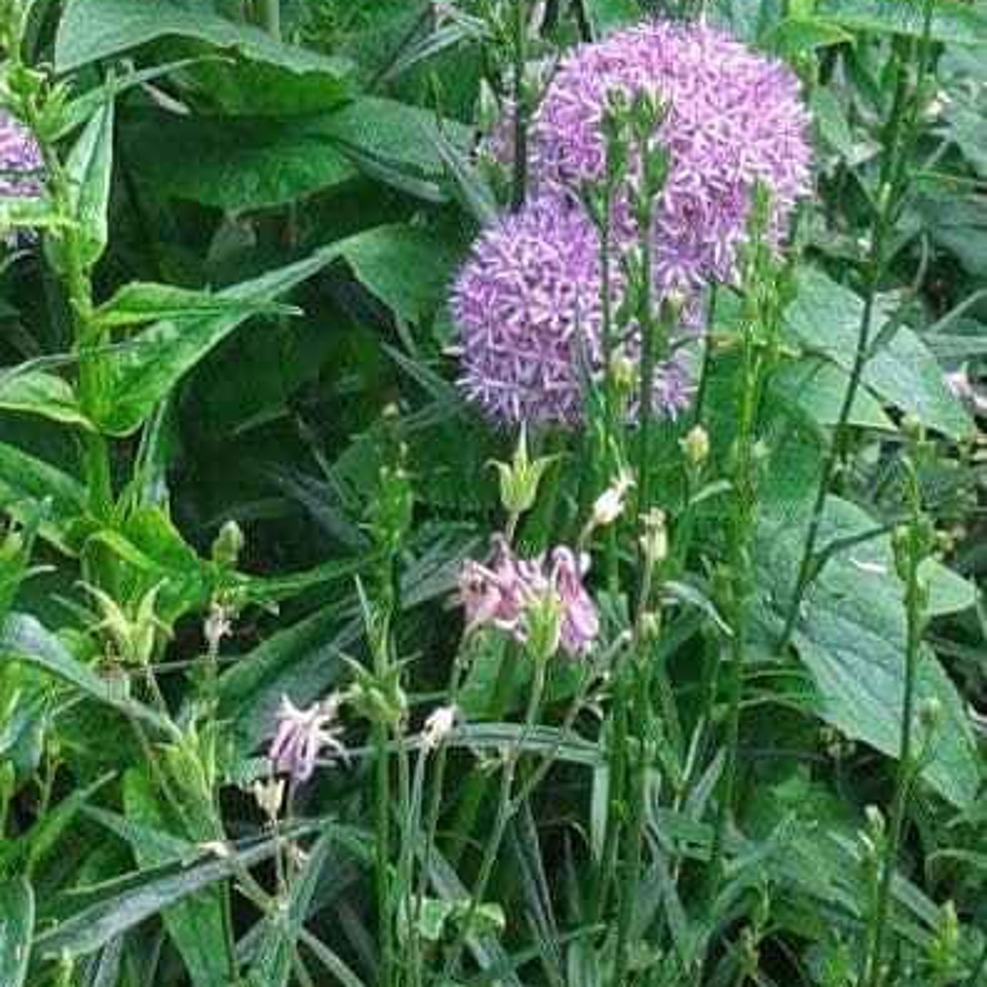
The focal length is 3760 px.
The distance from the camera to the green leaf at (861, 646) is 4 feet.
The distance from the camera to the broad green leaf at (292, 153) is 5 feet.
The distance from the camera to the surface at (238, 417) is 5 feet.
The distance from the camera to the surface at (836, 694) is 4 feet.
The distance from the camera to the surface at (215, 163) is 5 feet.
